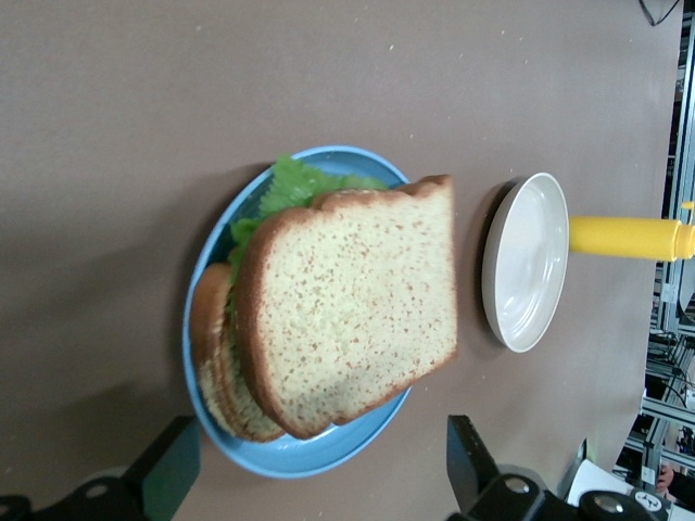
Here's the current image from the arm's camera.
Tell me the distance from the viewpoint to the spot at pixel 244,377. Answer in centimetres. Return JSON. Answer: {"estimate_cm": 19.7}
Let me know the depth of the spot at pixel 302,263. Answer in centimetres. Return JSON. Answer: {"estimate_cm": 19.2}
Is it the case that the spot at pixel 141,502 lies farther from the camera than the spot at pixel 142,177? Return JSON. Answer: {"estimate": false}
what is distance of the spot at pixel 176,167 to the camera
Answer in centimetres. Return JSON. Answer: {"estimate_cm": 20.2}
For the log: distance between the spot at pixel 142,177 and the spot at pixel 141,502, in centimetres? Return JSON. Answer: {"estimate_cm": 13.7}
If you measured straight from the spot at pixel 201,218 to the spot at pixel 302,263 with a ruler, what would you get, in centimetres? Return JSON. Answer: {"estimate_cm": 6.2}
